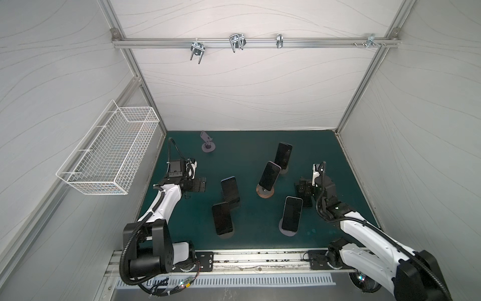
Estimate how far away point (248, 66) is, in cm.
93.3
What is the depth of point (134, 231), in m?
0.417
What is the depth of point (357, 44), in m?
0.805
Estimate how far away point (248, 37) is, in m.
0.820
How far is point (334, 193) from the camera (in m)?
0.644
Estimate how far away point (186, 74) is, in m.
0.966
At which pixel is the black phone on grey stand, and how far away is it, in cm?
(302, 191), 81.4 cm
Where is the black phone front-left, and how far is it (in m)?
(222, 215), 0.757 m
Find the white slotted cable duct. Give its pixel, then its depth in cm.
(166, 280), 73.2 cm
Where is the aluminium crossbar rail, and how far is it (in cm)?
(249, 42), 81.0 cm
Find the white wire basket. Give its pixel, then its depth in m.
(108, 158), 0.700 m
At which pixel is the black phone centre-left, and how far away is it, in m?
(229, 185), 0.823 m
